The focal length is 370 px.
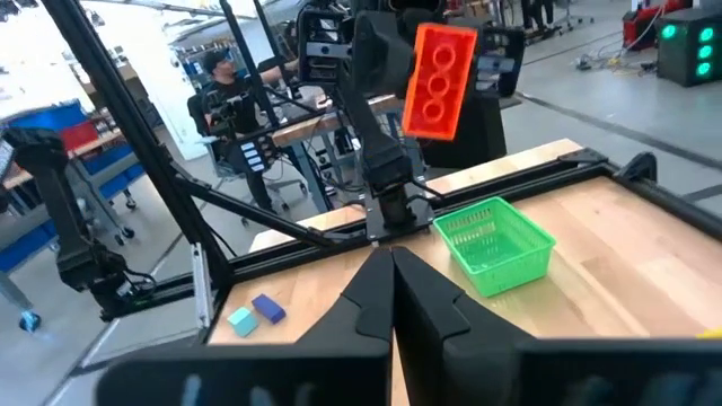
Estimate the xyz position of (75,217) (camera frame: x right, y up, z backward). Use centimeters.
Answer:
(-53.1, -3.3, -67.2)

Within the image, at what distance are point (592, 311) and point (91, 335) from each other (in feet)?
9.051

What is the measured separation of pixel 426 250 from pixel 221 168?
179.4cm

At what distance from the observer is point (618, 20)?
15.655 feet

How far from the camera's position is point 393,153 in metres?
0.609

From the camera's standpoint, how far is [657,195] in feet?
1.661

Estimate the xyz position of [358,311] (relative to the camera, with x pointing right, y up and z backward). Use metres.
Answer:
(0.000, -0.020, -0.066)

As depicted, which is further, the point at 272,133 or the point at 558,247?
the point at 272,133

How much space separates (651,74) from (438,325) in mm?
4043

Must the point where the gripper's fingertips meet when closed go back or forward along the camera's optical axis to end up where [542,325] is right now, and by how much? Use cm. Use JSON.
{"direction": "forward", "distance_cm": 29.5}

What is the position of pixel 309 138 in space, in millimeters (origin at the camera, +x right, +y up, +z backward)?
(-250, 308, -1822)

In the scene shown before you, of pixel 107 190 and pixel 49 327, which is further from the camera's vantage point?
pixel 107 190

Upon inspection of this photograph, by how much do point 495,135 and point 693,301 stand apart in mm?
2177

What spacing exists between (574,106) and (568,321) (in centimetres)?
316.4

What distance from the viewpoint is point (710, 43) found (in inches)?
99.30

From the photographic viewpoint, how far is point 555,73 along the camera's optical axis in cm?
388.6

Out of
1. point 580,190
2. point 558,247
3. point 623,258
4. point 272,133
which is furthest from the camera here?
point 272,133

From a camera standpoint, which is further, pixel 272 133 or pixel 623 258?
pixel 272 133

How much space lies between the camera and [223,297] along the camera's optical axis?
66.7 cm

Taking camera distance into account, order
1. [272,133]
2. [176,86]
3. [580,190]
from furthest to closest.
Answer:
[176,86] > [272,133] > [580,190]

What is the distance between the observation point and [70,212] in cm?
66.9

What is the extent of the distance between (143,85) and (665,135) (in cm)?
525.0

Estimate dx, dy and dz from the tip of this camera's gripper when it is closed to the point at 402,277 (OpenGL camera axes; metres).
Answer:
(-0.001, 0.001, 0.025)

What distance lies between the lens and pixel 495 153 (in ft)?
8.001

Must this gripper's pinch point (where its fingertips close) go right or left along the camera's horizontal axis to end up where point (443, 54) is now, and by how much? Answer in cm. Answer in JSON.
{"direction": "right", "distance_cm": 3.2}

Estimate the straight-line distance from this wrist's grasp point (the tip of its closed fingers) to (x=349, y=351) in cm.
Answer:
7.6

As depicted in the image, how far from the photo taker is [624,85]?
3.063m
